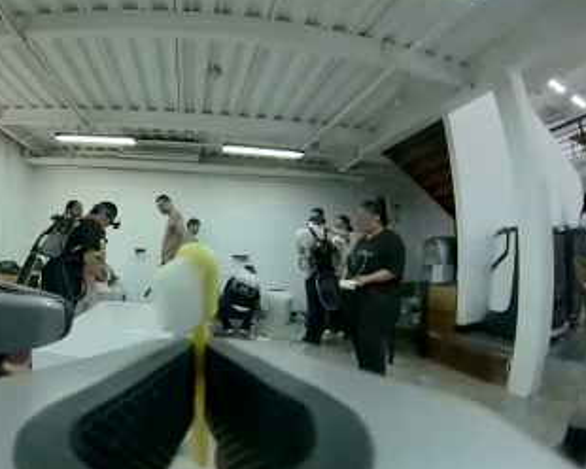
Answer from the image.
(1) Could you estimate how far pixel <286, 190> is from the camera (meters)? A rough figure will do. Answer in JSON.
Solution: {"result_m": 4.1}
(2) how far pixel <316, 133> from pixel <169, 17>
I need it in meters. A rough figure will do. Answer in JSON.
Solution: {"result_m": 2.2}
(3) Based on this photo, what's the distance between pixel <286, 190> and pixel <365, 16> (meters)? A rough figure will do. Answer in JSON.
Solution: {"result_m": 2.6}
